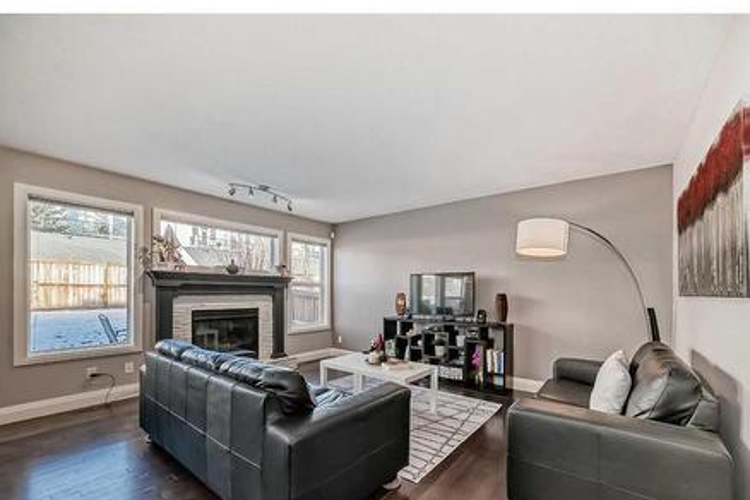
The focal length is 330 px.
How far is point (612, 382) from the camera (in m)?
1.843
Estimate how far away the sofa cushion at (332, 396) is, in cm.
228.3
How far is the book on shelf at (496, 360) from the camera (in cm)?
385.0
